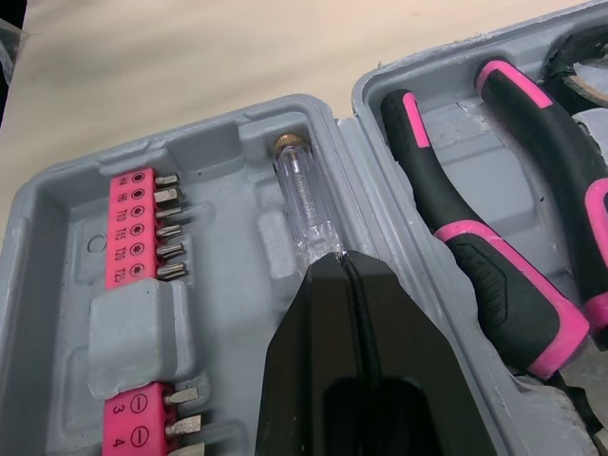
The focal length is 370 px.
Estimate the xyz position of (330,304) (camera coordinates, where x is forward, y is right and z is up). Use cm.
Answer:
(7.2, 0.5, -1.4)

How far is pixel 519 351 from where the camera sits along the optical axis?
90mm

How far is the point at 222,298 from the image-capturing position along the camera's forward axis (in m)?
0.12

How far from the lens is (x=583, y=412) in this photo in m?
0.08

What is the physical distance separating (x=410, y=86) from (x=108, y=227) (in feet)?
0.40

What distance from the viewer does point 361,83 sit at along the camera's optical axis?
0.14m

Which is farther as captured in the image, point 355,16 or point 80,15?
point 80,15

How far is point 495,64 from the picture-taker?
0.422 feet

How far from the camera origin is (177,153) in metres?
0.14

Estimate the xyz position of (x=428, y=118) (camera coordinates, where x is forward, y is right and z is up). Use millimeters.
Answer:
(142, 48, 43)

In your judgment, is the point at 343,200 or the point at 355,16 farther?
the point at 355,16

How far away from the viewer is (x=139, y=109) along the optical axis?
182 mm

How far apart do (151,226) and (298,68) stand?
0.10 m

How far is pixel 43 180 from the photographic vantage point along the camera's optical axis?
0.14m

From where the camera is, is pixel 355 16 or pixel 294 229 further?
pixel 355 16

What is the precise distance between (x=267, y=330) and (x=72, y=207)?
0.313 feet

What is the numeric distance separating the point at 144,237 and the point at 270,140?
0.182ft

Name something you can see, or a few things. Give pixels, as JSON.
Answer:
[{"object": "small clear-handled driver", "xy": [304, 205]}]
